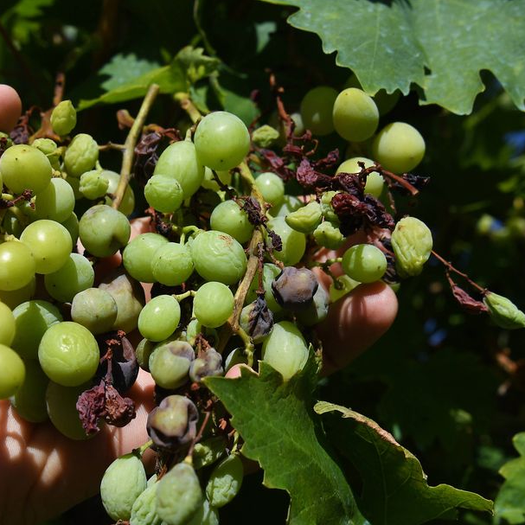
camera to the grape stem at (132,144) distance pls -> around 27.9 cm
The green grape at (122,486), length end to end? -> around 2.0 cm
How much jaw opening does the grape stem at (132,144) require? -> around 0.3 cm
